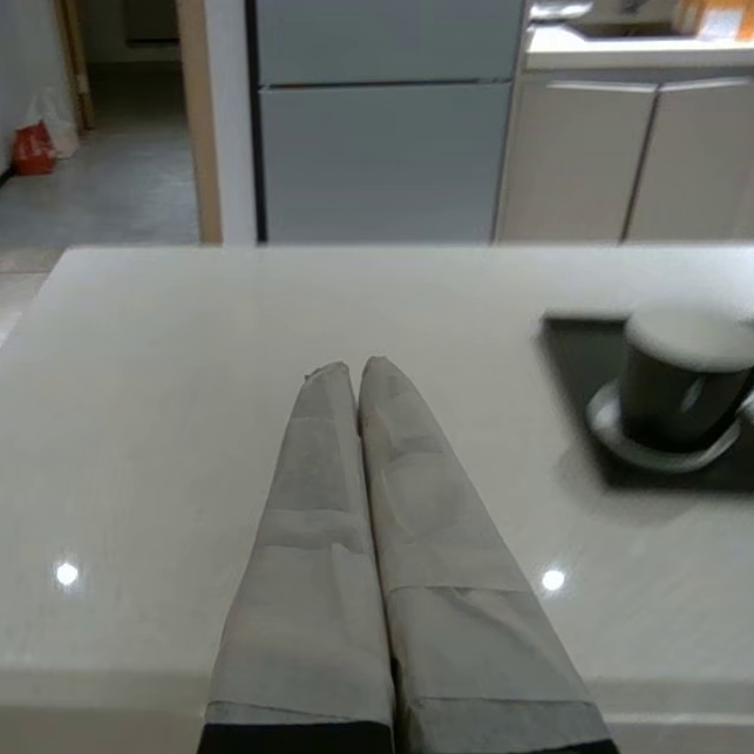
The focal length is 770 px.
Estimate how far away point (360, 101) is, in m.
1.836
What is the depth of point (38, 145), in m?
3.649
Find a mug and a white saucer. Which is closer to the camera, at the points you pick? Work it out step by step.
Mug: at (698, 353), depth ≈ 50.2 cm
White saucer: at (604, 414), depth ≈ 59.0 cm
Comparison: 50.2 < 59.0
Answer: mug
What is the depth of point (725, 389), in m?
0.502
